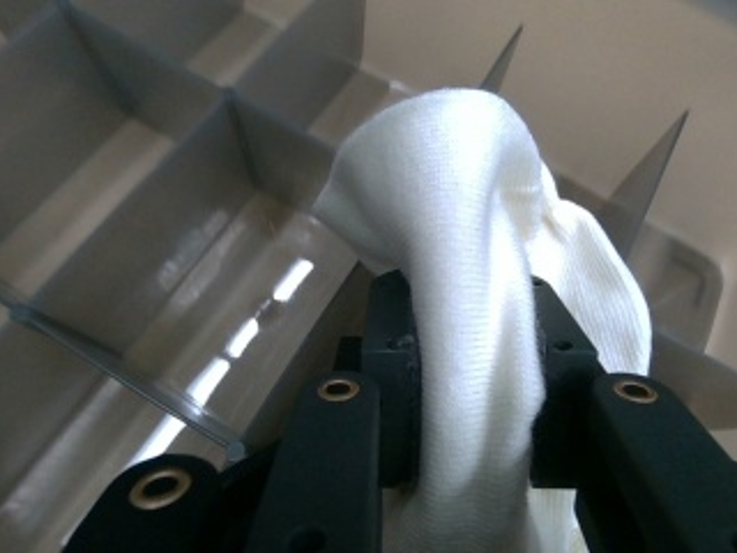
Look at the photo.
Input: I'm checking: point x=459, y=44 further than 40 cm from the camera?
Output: Nope.
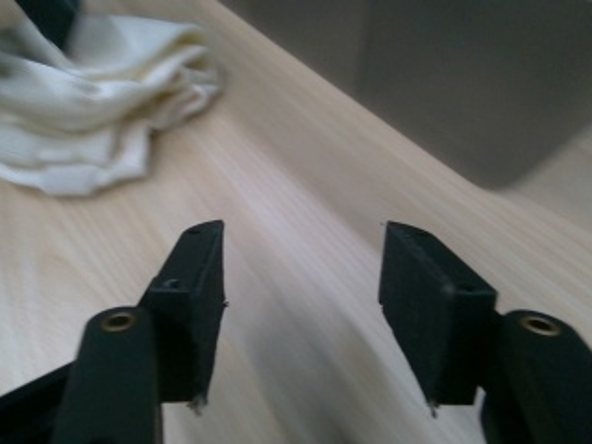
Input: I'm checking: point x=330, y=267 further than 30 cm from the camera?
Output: Nope.
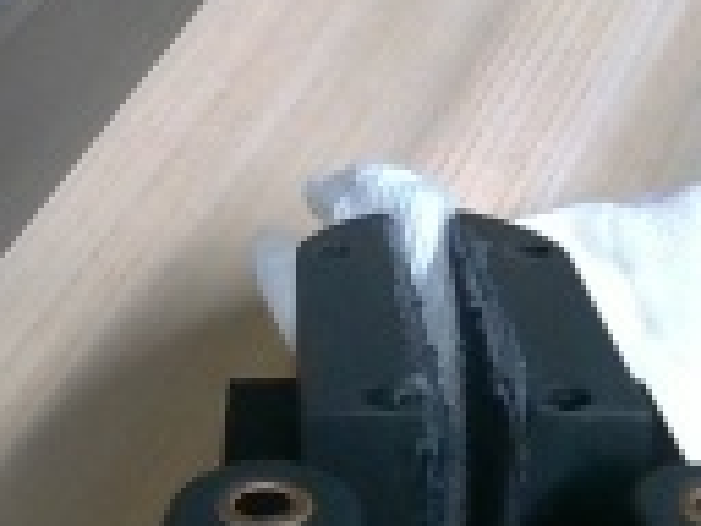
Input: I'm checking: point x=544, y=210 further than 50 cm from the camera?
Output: Nope.
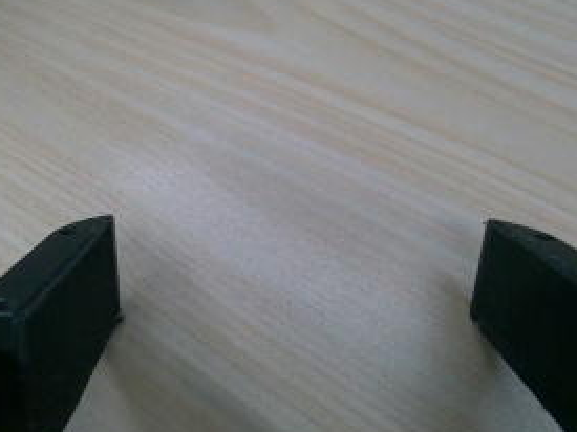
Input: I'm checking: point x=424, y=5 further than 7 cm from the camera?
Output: Yep.
